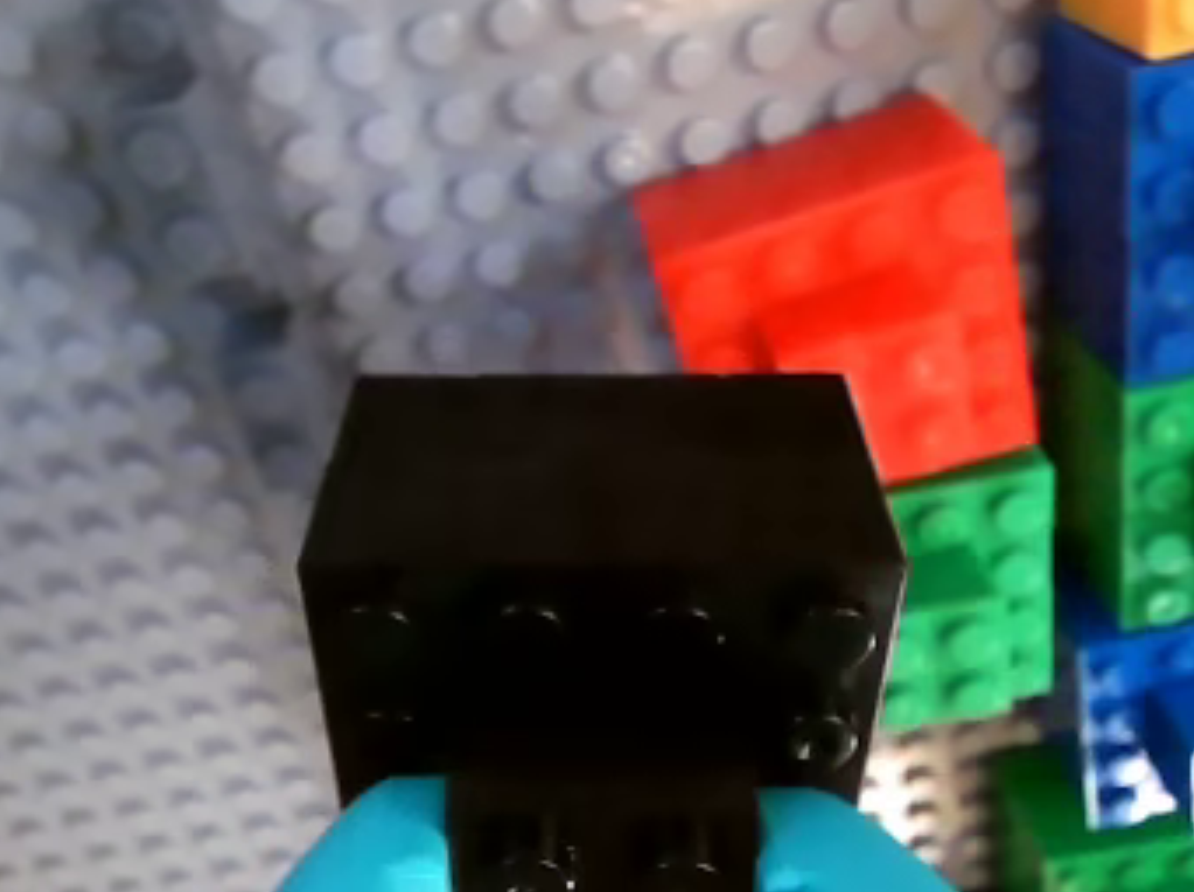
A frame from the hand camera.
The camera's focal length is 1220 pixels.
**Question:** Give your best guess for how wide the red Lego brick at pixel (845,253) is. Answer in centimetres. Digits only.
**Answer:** 3.0

